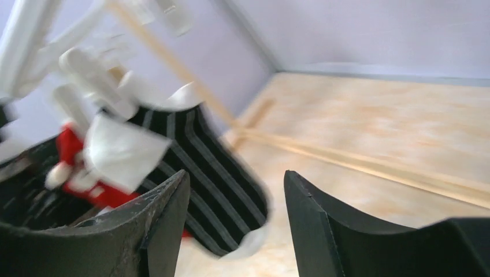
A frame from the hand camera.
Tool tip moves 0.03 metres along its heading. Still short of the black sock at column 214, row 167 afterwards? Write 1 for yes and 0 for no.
1
